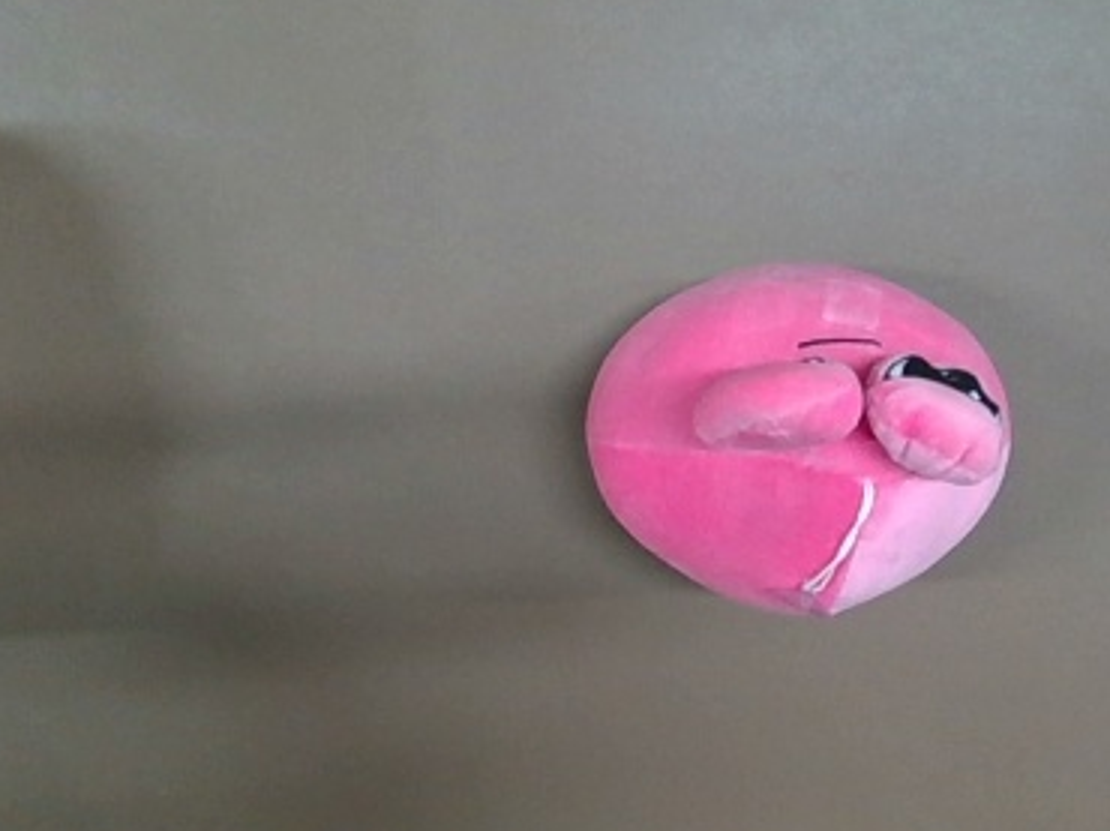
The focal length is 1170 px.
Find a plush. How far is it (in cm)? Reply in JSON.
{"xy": [793, 427], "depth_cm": 40.5}
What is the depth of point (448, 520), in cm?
60.8
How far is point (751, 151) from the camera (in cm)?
55.7
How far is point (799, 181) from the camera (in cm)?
56.1
